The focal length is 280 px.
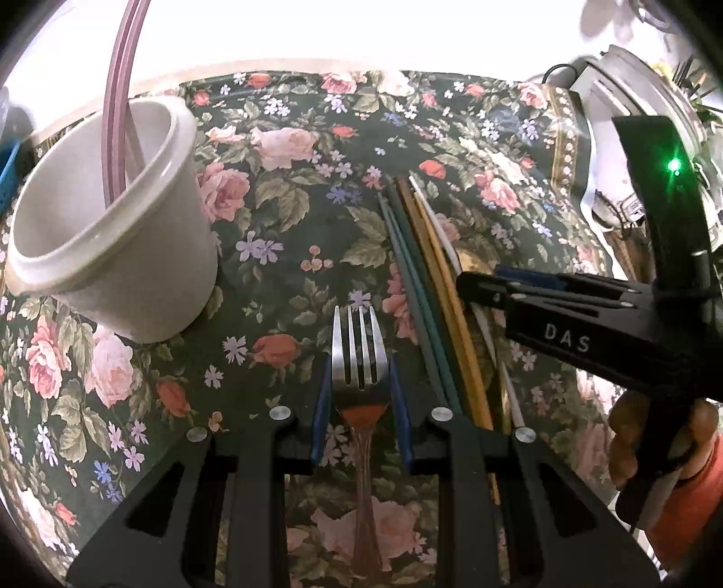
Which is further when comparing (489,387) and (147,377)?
(489,387)

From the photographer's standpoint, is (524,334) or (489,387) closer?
(524,334)

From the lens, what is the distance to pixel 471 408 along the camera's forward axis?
151 mm

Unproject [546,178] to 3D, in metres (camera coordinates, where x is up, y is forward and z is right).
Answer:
(0.162, 0.311, 0.264)

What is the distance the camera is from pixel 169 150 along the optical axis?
0.202 ft

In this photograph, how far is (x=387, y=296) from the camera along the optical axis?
16.7cm

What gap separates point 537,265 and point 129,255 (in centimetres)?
26.8

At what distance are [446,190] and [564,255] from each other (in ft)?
0.495

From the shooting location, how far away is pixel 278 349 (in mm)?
137

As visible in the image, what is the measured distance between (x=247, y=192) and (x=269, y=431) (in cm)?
15.6

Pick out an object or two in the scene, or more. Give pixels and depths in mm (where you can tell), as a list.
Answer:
- steel fork (360, 395): 112 mm
- white cup (123, 234)

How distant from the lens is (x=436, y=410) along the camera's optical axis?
0.247 feet

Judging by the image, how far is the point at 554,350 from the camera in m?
0.093

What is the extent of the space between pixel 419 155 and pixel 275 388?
0.227 m

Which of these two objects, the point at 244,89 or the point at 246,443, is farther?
the point at 244,89

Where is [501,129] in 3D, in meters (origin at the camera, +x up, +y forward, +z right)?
(0.212, 0.285, 0.182)

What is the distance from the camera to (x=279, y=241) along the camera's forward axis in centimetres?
16.2

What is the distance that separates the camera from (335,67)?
0.235m
